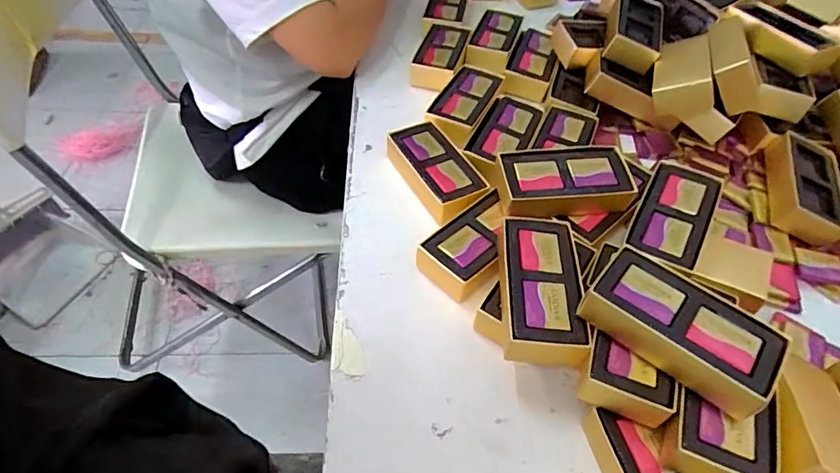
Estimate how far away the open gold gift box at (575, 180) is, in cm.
45.0
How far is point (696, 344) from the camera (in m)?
0.31
